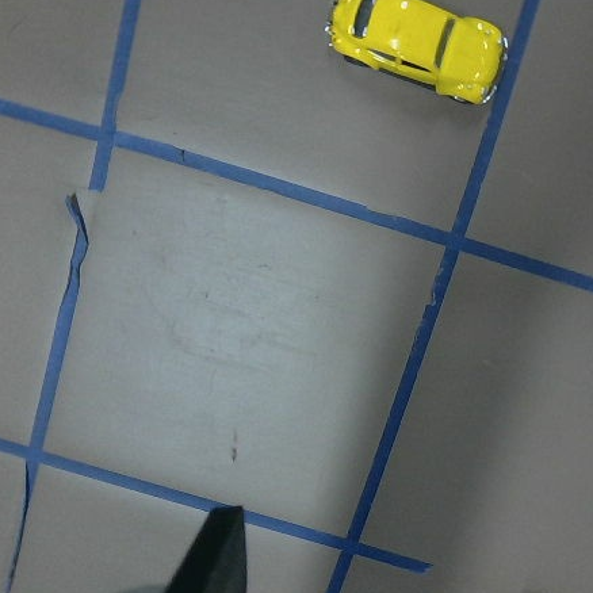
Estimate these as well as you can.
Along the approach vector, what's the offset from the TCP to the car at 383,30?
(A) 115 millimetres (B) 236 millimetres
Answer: (B)
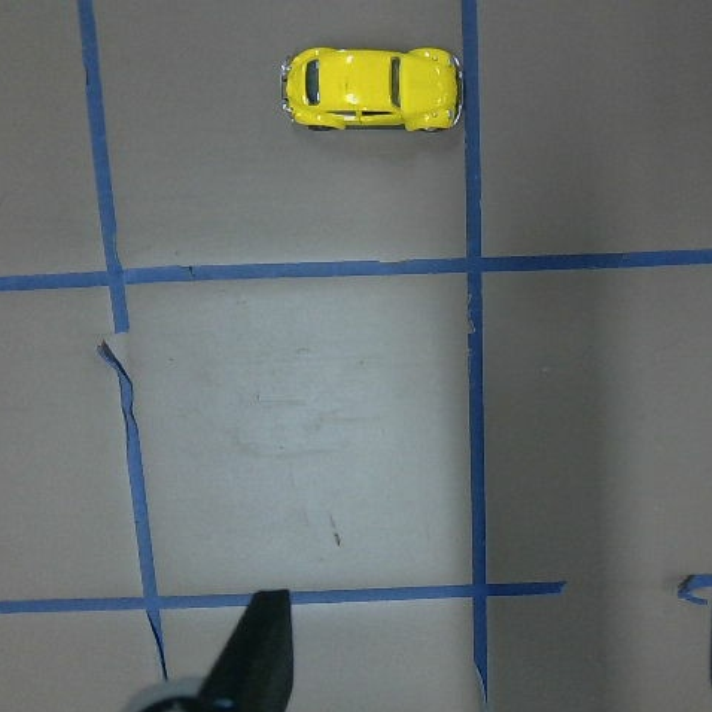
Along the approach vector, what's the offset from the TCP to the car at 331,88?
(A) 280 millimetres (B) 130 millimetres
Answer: (A)
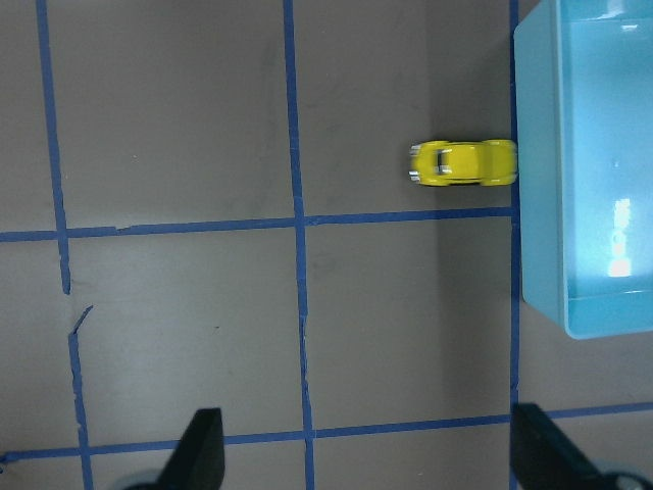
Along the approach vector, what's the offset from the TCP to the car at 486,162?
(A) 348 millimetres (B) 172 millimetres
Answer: (A)
